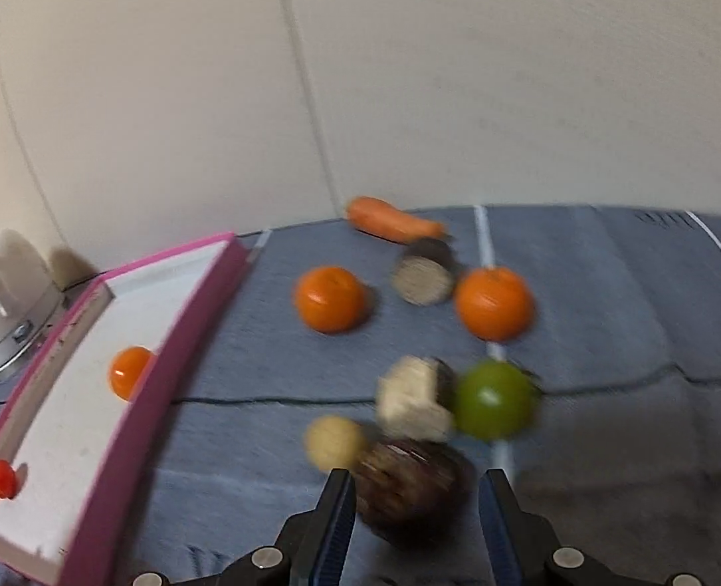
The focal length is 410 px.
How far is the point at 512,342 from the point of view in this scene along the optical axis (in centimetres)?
20.2

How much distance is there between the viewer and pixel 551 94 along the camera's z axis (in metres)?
0.270

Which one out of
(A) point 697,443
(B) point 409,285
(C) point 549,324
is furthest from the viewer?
(B) point 409,285

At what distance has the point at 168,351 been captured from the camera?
0.233 metres

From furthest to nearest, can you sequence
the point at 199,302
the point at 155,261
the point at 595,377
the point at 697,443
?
the point at 155,261, the point at 199,302, the point at 595,377, the point at 697,443

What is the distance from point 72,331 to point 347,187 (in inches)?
11.95

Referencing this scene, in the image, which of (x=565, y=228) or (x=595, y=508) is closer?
(x=595, y=508)

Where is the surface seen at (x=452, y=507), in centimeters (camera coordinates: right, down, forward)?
(3.1, 7.4, 12.5)

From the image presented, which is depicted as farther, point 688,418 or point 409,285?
point 409,285

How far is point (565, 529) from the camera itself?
0.382 feet

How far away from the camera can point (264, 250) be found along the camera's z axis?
0.364m

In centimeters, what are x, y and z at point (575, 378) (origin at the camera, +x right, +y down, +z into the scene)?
(10.2, 3.8, 17.2)

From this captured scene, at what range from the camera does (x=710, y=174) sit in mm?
257

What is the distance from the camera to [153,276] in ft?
1.241

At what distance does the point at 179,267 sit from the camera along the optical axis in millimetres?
368

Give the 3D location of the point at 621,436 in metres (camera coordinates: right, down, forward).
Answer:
(0.111, 0.057, 0.140)

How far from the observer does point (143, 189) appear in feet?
1.300

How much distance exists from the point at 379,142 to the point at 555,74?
0.507ft

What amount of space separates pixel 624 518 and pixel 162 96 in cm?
45.9

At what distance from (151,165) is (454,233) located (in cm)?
31.5

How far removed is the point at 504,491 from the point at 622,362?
12.0cm

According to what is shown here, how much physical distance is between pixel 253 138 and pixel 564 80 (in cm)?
26.4

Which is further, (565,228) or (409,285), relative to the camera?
(565,228)
